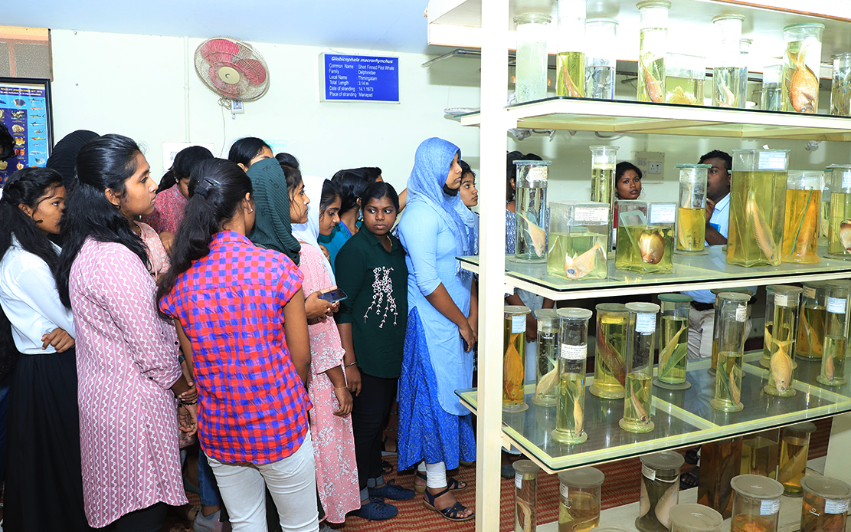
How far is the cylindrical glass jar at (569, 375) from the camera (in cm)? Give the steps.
Opposite edges: (573, 308), (569, 443)
Physical size ≈ 34.9 cm
Size in pixels = √((573 − 569)² + (443 − 308)²) = 135 px
Focal length ≈ 570 px
Distance = focal length × physical size ÷ size in pixels = 570 × 34.9 ÷ 135 = 147.4 cm
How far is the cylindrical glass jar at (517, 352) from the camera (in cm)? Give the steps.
Opposite edges: (517, 305), (515, 412)
Physical size ≈ 30.5 cm
Size in pixels = √((517 − 515)² + (412 − 305)²) = 107 px
Distance = focal length × physical size ÷ size in pixels = 570 × 30.5 ÷ 107 = 162.5 cm
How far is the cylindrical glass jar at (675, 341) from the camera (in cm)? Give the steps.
Opposite edges: (672, 293), (671, 390)
Physical size ≈ 30.7 cm
Size in pixels = √((672 − 671)² + (390 − 293)²) = 97 px
Distance = focal length × physical size ÷ size in pixels = 570 × 30.7 ÷ 97 = 180.4 cm
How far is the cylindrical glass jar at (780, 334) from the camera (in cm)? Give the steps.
Opposite edges: (783, 284), (776, 395)
Physical size ≈ 34.8 cm
Size in pixels = √((783 − 776)² + (395 − 284)²) = 111 px
Distance = focal length × physical size ÷ size in pixels = 570 × 34.8 ÷ 111 = 178.7 cm
